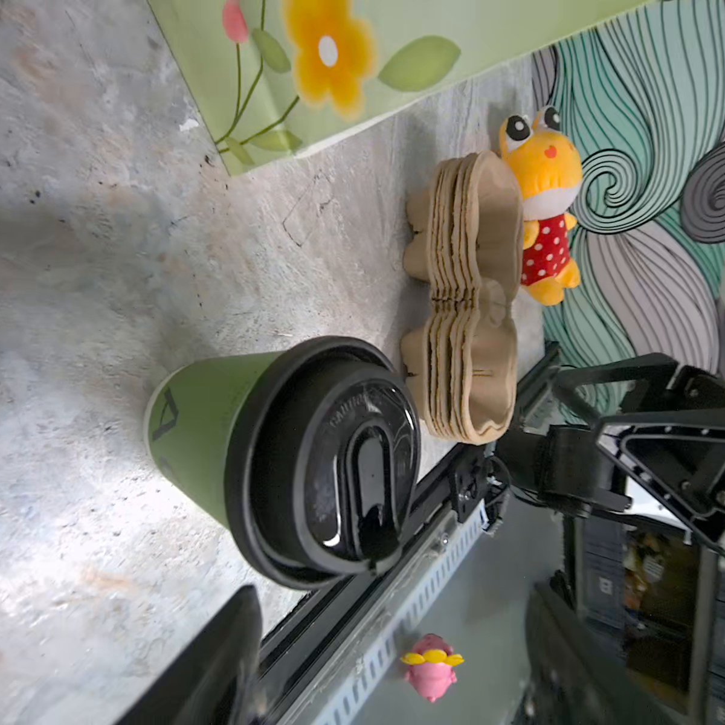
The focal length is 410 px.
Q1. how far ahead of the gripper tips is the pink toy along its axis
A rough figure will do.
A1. roughly 15 centimeters

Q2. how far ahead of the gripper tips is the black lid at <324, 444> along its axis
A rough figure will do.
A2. roughly 5 centimeters

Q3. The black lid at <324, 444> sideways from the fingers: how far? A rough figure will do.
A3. left: 2 centimeters

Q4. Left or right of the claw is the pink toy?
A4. right

